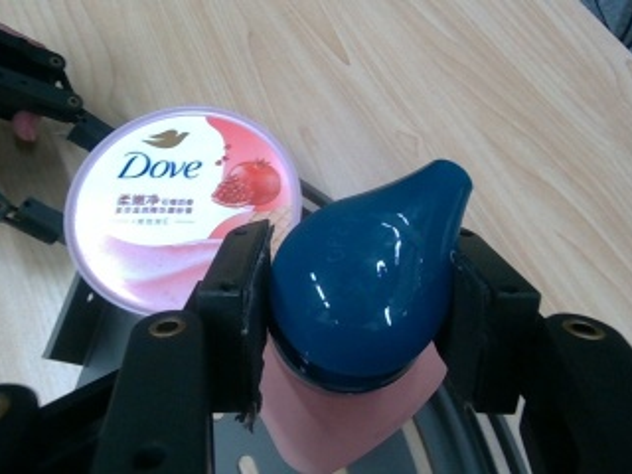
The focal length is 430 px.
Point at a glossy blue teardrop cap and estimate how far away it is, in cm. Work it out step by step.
Location: (362, 261)
Opposite edges: (341, 390), (379, 188)
Span in pixels = sqrt((379 - 341)**2 + (390 - 188)**2) = 206 px
Actual span ~ 4.5 cm
Distance from the camera = focal length * actual span / span in pixels = 430 * 4.5 / 206 = 9.4 cm
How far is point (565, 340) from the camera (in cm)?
6.7
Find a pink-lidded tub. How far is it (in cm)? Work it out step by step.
Location: (188, 174)
Opposite edges: (76, 263), (275, 141)
Span in pixels = sqrt((275 - 76)**2 + (263 - 141)**2) = 233 px
Actual span ~ 9.5 cm
Distance from the camera = focal length * actual span / span in pixels = 430 * 9.5 / 233 = 17.5 cm
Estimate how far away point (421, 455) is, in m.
0.207
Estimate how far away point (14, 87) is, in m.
0.211
